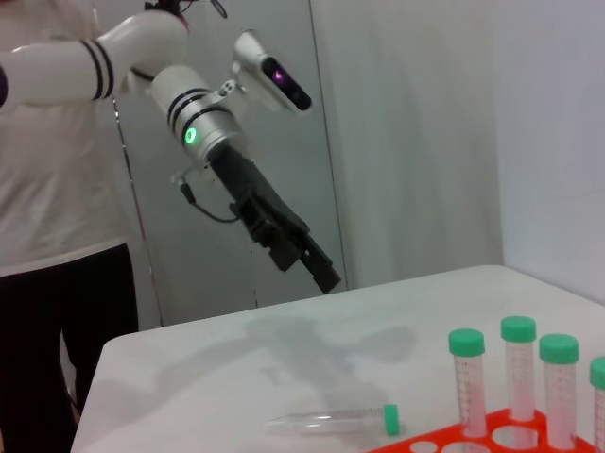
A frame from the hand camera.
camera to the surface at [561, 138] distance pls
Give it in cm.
roughly 75.6 cm
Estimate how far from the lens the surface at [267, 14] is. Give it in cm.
roughly 200.4 cm
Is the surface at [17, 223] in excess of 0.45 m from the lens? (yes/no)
yes
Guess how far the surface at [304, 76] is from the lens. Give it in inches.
roughly 79.5 in
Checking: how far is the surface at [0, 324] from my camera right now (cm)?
roughly 112.7 cm
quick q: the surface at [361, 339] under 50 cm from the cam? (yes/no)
no
